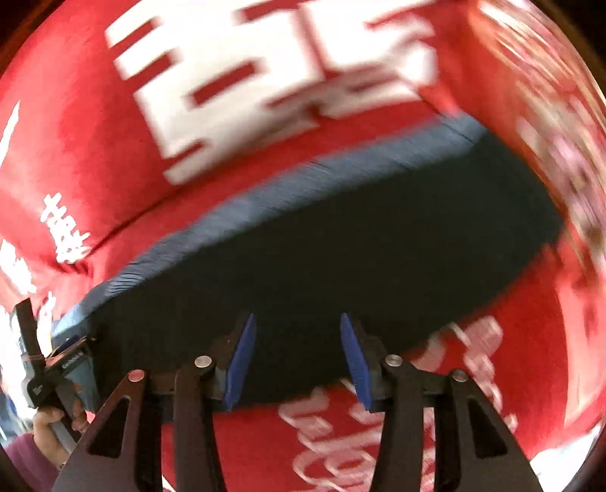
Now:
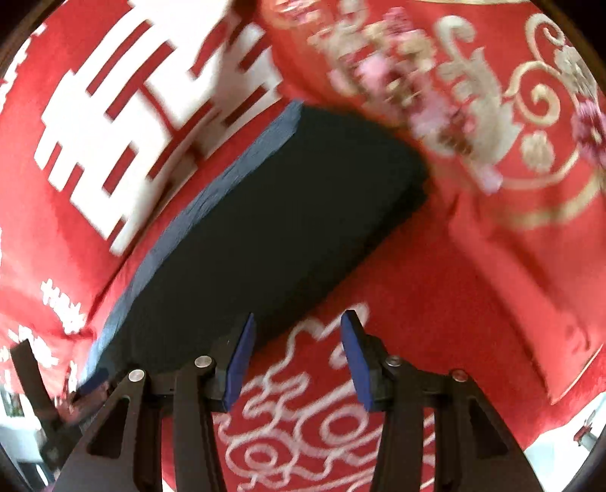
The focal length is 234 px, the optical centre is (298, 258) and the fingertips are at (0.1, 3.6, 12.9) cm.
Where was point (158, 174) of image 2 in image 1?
[279, 107]
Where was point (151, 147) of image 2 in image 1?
[284, 74]
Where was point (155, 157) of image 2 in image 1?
[284, 87]
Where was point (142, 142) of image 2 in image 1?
[273, 64]
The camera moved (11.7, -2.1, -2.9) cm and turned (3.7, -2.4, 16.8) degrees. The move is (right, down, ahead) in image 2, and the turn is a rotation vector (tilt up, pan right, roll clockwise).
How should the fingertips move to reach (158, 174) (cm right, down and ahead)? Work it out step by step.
Match in image 1: (279, 107)
Lens distortion: too large to triangulate
Estimated depth ~ 23.0 cm
Right of the camera ~ -16.8 cm
Down from the camera ~ -10.1 cm
Offset = (right, down, depth) - fingertips = (-16.8, -10.1, 23.0) - (0.1, 3.6, 12.9) = (-16.9, -13.7, 10.1) cm
If I closed now, would that point be between the fingertips? no
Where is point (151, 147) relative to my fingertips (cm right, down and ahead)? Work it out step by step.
Match in image 1: (284, 74)
Lens distortion: too large to triangulate
Estimated depth ~ 20.7 cm
Right of the camera ~ -17.0 cm
Down from the camera ~ -12.9 cm
Offset = (right, down, depth) - fingertips = (-17.0, -12.9, 20.7) - (0.1, 3.6, 12.9) = (-17.1, -16.5, 7.8) cm
If I closed now, would that point be between the fingertips? no
